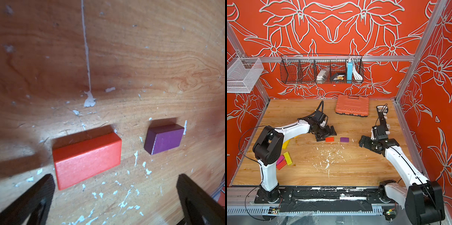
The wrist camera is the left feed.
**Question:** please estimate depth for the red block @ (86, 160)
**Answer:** 11 cm

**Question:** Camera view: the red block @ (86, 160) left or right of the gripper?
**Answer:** left

